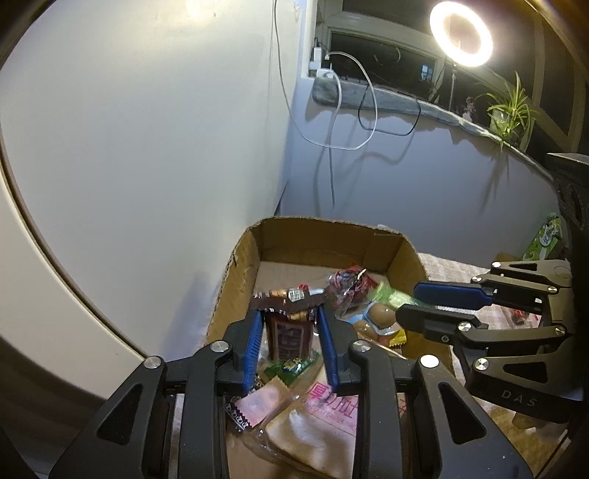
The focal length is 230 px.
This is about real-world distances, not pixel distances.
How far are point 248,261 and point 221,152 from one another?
11.3 centimetres

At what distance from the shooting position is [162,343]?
0.147 metres

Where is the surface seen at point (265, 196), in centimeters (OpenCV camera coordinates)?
(-4.8, -9.4, 43.4)

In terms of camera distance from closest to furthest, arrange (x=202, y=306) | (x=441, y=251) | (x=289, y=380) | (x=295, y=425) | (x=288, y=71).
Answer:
(x=295, y=425)
(x=289, y=380)
(x=202, y=306)
(x=288, y=71)
(x=441, y=251)

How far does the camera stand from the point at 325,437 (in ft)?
0.344

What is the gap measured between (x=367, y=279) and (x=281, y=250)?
0.100m

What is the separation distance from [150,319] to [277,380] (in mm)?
106

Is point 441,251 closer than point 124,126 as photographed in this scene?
No

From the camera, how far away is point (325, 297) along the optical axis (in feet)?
0.378

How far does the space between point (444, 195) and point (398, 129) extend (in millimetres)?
276

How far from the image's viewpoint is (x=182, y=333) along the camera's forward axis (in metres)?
0.179

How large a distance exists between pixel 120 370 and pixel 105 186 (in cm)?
10.2

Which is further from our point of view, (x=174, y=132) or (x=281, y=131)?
(x=281, y=131)

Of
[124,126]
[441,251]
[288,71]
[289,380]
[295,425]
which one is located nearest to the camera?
[124,126]

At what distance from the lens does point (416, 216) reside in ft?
2.253

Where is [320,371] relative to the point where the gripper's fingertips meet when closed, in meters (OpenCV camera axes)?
(0.022, 0.056, 0.014)

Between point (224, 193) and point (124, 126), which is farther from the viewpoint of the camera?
point (224, 193)

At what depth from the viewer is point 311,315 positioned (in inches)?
4.21

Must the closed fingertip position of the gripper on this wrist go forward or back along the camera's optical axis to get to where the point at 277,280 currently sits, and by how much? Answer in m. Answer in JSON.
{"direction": "forward", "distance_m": 0.109}

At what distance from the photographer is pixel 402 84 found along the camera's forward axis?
75.4cm

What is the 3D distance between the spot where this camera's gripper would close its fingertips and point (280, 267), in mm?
126

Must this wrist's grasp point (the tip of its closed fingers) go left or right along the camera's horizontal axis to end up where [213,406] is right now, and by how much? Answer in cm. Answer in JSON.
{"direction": "left", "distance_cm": 2.2}

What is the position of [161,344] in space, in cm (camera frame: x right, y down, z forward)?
(-10.1, 7.7, 14.5)

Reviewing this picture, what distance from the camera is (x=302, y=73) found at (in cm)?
48.5

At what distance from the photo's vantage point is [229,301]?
16.8 centimetres

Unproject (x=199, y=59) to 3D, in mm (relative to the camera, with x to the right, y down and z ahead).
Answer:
(-68, -139, 117)

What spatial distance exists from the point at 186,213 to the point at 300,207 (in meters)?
0.613
